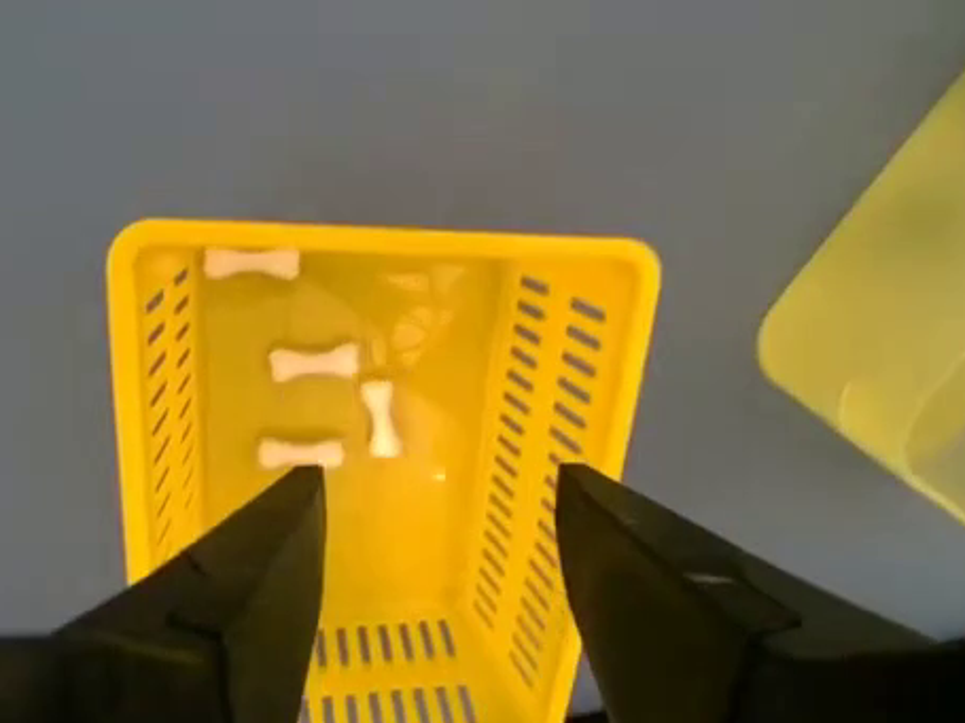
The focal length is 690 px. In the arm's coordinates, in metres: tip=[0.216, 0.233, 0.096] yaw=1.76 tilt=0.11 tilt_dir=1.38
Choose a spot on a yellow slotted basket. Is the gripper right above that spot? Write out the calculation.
Yellow slotted basket: pixel (376, 382)
Spot straight below the gripper: (385, 311)
Offset right in the image ≈ -0.003 m
Offset up in the image ≈ -0.022 m
Image right, in the arm's axes = (cos(yaw), sin(yaw)) = (cos(1.76), sin(1.76)) = (-0.188, 0.982)
Image up, in the arm's axes = (-sin(yaw), cos(yaw)) = (-0.982, -0.188)
Move = offset right · image right + offset up · image up = -0.003 · (-0.188, 0.982) + (-0.022) · (-0.982, -0.188) = (0.022, 0.001) m
Goal = tip + move = (0.216, 0.233) + (0.022, 0.001) = (0.238, 0.234) m
Length of the move = √(0.022² + 0.001²) = 0.022 m
Lined up (within 0.02 m)? 0.022 ≥ 0.02, so no
